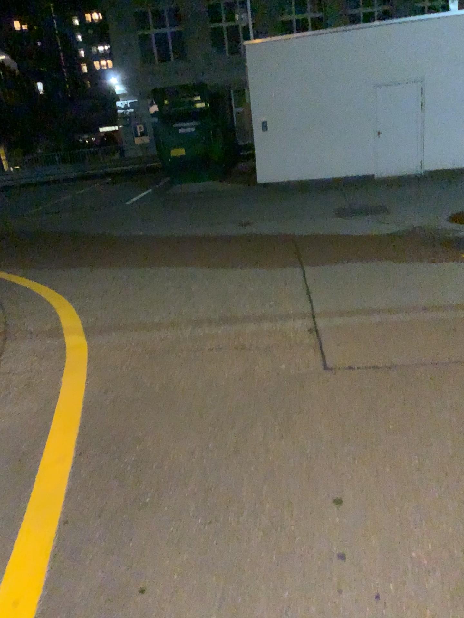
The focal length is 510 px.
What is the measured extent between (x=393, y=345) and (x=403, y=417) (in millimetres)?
875

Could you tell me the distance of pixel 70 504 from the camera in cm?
217

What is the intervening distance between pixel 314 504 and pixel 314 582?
348mm

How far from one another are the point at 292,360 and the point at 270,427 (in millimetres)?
772

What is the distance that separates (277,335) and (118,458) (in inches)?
61.8

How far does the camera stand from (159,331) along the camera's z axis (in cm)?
402

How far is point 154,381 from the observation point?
3.17 m

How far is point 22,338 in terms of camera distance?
425 cm

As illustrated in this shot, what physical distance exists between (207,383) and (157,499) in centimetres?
99

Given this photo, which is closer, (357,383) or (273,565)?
(273,565)

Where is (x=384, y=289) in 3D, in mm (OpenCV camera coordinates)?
(1313, -107, 4406)

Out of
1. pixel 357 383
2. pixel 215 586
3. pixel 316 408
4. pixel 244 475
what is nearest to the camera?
pixel 215 586

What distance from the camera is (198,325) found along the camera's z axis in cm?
402

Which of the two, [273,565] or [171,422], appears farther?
[171,422]

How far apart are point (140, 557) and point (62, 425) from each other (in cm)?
115

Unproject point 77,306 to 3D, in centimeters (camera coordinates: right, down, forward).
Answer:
(-144, 4, 484)

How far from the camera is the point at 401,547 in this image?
5.76ft

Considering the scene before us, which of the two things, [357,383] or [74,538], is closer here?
[74,538]

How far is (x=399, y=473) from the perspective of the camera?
2105 mm

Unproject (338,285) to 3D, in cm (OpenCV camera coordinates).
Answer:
(98, -16, 470)

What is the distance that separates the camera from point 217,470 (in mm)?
2262

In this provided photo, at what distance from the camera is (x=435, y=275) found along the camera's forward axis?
4652mm

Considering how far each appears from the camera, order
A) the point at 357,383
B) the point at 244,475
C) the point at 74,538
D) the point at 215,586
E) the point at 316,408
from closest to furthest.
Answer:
the point at 215,586, the point at 74,538, the point at 244,475, the point at 316,408, the point at 357,383
